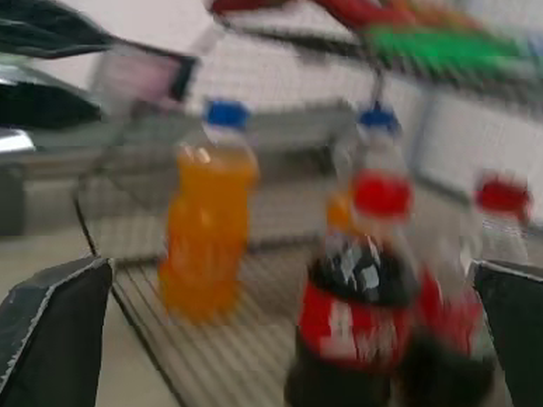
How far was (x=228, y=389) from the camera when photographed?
346 millimetres

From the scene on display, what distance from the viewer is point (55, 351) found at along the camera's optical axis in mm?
72

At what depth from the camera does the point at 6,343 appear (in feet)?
0.215

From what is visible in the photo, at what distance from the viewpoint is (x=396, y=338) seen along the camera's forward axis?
0.297 meters

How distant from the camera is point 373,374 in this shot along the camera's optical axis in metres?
0.299

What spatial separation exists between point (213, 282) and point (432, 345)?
15.7cm

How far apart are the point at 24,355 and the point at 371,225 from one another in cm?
23.9

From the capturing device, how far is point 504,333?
3.68 inches

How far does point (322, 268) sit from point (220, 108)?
13.4 centimetres

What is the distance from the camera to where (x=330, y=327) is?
0.951 ft

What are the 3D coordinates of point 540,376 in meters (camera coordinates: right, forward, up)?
(0.040, 0.083, -0.026)

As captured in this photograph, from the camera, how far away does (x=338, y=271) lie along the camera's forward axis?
0.284m

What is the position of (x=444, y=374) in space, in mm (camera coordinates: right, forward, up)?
(101, 325, -100)

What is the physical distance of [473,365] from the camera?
0.326m

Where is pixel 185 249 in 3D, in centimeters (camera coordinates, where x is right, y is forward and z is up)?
(-5.8, 38.0, -3.1)

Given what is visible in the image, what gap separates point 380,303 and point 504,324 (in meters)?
0.193

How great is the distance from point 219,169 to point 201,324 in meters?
0.119

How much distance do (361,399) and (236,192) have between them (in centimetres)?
15.7
